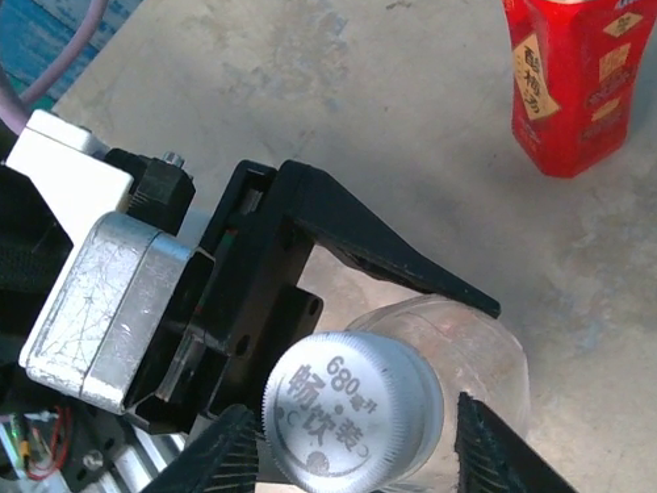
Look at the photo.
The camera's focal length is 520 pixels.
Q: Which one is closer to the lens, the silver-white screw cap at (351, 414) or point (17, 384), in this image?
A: silver-white screw cap at (351, 414)
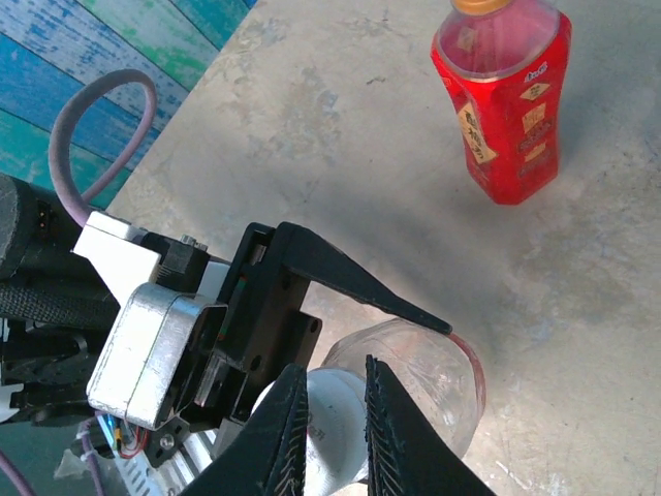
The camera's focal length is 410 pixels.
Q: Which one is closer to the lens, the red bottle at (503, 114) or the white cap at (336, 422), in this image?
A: white cap
